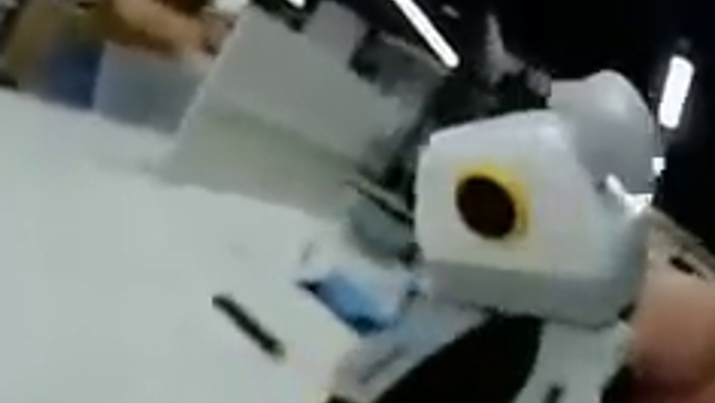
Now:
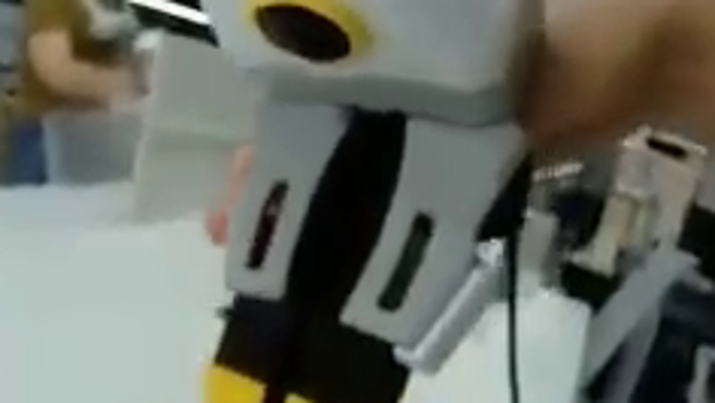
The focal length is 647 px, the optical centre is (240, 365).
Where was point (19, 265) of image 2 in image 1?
[35, 188]
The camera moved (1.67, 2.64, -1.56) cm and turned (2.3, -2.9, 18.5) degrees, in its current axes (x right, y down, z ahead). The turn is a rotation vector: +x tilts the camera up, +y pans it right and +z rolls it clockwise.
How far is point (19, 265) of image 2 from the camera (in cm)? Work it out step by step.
In image 1: (35, 188)
Lens distortion: too large to triangulate
Estimated depth ≈ 86.3 cm
